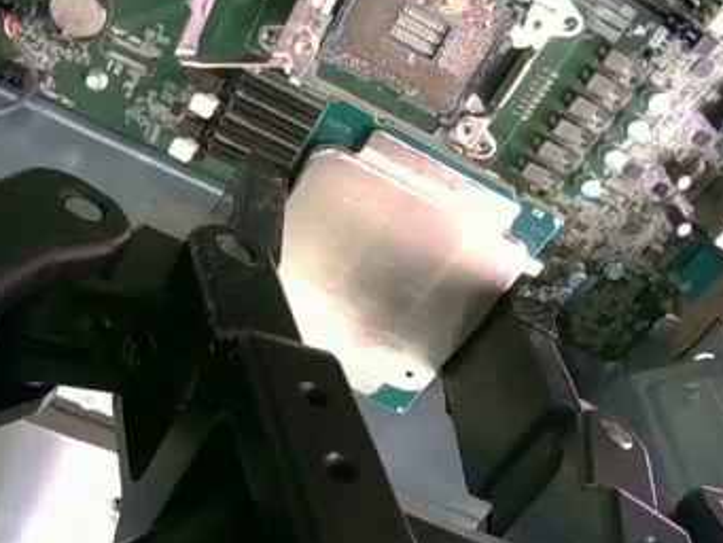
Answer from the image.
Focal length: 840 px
the surface at (694,136) depth from viewpoint: 33.7 cm
sensor-to-surface at (649,370) distance: 34.0 cm
farthest of the surface at (179,537) and the surface at (164,81): the surface at (164,81)
farther target (the surface at (219,346), the surface at (302,128)): the surface at (302,128)
the surface at (251,387) z distance from camera: 8.4 cm
the surface at (694,136) distance from the surface at (649,370): 9.4 cm
Euclidean the surface at (179,537)–the surface at (164,81): 27.4 cm
